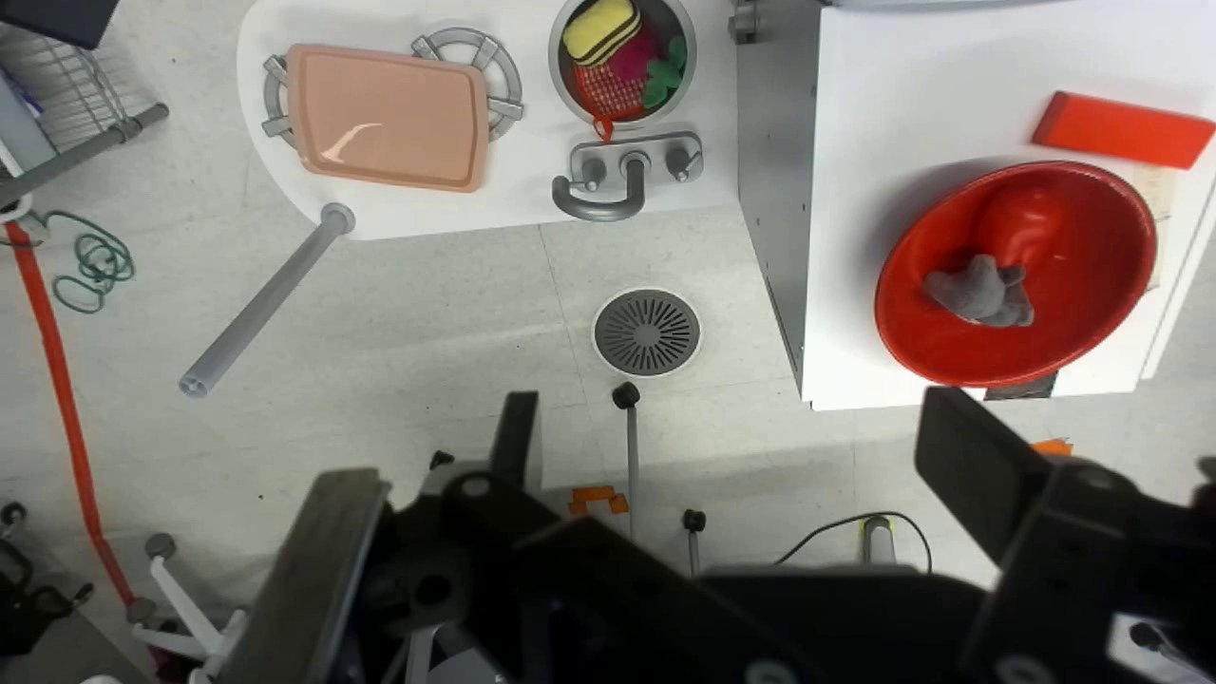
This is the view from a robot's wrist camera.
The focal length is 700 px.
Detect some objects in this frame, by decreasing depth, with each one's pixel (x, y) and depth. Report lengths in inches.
green cable: [104, 258]; 59.0 in
metal wire rack: [89, 104]; 49.2 in
red mesh bag: [609, 98]; 32.3 in
green toy: [665, 76]; 31.5 in
gray plush toy: [984, 294]; 17.9 in
red bowl: [1099, 262]; 17.4 in
red rectangular block: [1070, 121]; 16.4 in

